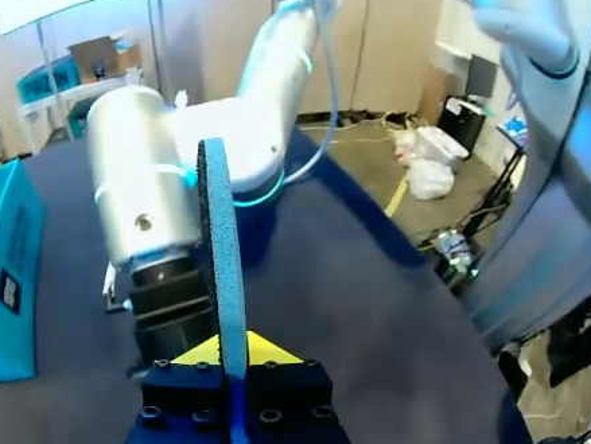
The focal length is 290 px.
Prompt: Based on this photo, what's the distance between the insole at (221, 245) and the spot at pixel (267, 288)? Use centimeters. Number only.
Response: 32.0

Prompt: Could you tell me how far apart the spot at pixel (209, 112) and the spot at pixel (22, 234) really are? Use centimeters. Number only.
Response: 38.4

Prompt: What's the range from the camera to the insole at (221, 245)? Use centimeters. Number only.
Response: 8.9

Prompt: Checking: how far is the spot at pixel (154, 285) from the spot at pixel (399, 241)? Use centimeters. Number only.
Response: 41.5

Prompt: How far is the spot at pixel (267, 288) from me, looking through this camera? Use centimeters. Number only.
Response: 39.7

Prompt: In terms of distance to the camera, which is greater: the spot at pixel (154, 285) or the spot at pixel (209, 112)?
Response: spot at pixel (209, 112)

